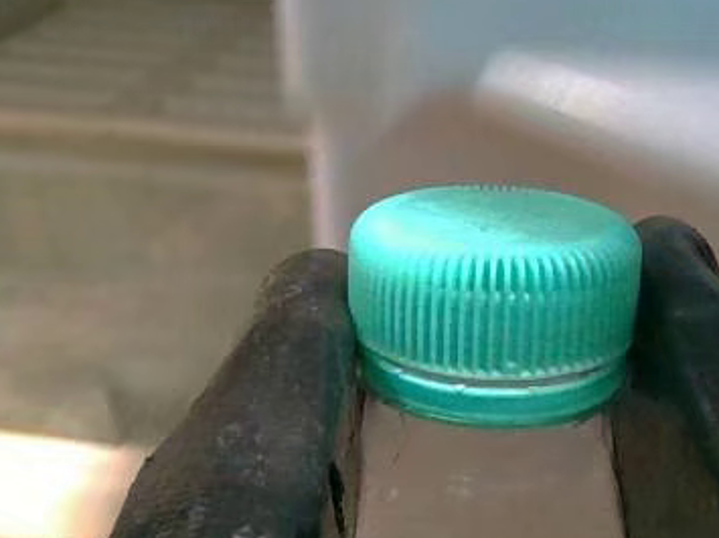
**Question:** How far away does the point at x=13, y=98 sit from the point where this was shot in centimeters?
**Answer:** 47.7

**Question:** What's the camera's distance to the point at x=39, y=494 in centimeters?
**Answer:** 56.0

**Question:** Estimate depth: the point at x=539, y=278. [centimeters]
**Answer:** 7.0

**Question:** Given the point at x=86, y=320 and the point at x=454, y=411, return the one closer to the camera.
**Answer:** point at x=454, y=411

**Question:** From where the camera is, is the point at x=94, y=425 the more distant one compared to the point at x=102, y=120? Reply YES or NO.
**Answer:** YES

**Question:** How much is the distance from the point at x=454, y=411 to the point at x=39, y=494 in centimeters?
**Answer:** 54.9

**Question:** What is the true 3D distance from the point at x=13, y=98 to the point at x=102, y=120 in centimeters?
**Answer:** 7.1

